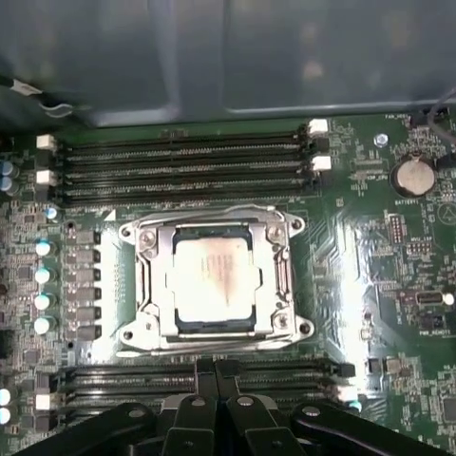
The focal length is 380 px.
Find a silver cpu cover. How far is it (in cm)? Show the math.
Position in the image: (216, 275)
Endpoints: (136, 283), (292, 275)
Apparent span = sqrt((292 - 136)^2 + (283 - 275)^2) = 156 px
Actual span ≈ 8.3 cm
Distance = focal length * actual span / apparent span = 380 * 8.3 / 156 = 20.2 cm
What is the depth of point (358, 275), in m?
0.203
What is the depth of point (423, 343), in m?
0.197
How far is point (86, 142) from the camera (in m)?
0.218
